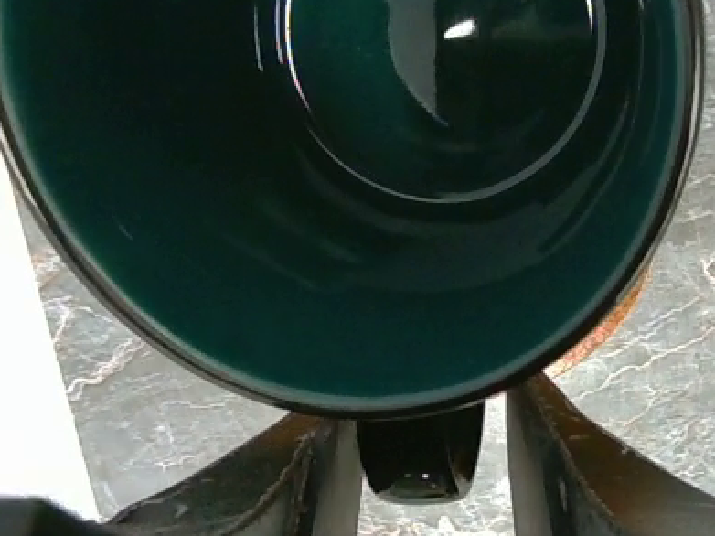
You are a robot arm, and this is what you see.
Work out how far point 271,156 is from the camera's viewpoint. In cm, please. 15cm
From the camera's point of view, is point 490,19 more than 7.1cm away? yes
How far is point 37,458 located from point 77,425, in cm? 7cm
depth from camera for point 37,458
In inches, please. 12in
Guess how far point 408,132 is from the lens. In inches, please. 7in
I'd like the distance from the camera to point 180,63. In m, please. 0.14m
